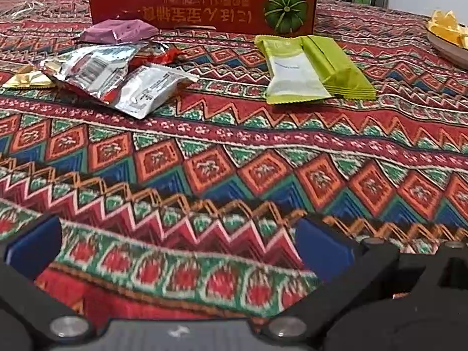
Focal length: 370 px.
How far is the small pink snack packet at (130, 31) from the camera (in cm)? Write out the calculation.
True size ≈ 9.9 cm
Endpoints: (83, 31), (158, 31)
Size in pixels = 158 − 83 = 75 px
Distance from the camera = focal length × true size ÷ size in pixels = 370 × 9.9 ÷ 75 = 48.8 cm
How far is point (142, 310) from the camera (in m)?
0.148
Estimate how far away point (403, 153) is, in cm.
23.9
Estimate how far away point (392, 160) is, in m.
0.231
